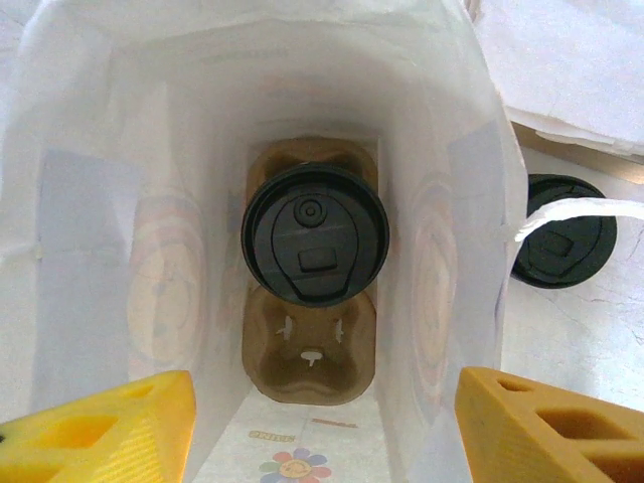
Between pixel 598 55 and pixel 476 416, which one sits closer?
pixel 476 416

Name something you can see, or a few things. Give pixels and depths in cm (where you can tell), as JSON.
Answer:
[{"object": "brown cardboard cup carrier", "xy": [310, 357], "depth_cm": 35.7}, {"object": "takeout coffee", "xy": [315, 233], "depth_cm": 22.3}, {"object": "pale desk", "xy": [594, 342], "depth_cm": 35.5}, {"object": "white bag handle", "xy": [584, 213]}, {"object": "white paper bag", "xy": [458, 151], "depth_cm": 13.6}]

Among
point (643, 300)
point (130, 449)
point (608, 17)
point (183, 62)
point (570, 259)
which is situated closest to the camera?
point (130, 449)

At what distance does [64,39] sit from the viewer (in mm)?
114

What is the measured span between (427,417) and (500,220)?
98 mm

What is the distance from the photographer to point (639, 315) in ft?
1.153

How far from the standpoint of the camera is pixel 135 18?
4.79 inches

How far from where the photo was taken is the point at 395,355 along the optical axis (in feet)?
0.851

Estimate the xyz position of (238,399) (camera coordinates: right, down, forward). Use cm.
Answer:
(-6.2, 12.4, 31.0)

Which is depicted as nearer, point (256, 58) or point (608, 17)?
point (256, 58)

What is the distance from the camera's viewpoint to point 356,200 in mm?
219

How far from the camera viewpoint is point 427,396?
17.3cm

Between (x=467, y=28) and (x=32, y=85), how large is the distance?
0.121 metres

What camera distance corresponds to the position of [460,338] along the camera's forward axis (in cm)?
13.8

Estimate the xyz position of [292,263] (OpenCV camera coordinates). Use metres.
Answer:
(-0.014, 0.012, 0.228)

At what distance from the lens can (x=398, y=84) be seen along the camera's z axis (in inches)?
7.08

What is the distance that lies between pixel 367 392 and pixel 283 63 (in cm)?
25.2

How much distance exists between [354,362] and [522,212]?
247mm
